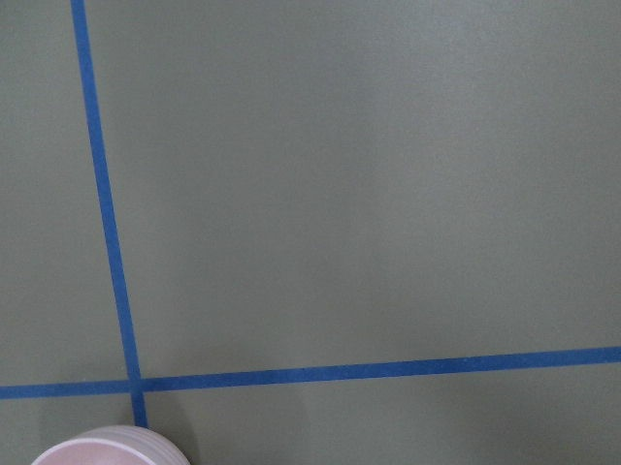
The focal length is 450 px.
**Question:** What's the distance from my viewpoint to the surface at <571, 431>? Round it.
**Answer:** I'd say 28 centimeters.

**Question:** farther from camera: the surface at <141, 310> than the surface at <513, 143>? Reply YES or NO.
**Answer:** YES

**Question:** What's the range from the camera to the surface at <403, 440>? Round it.
**Answer:** Around 30 centimeters.

**Question:** What's the distance to the surface at <429, 415> from the camera position? Round it.
**Answer:** Somewhere near 30 centimeters.

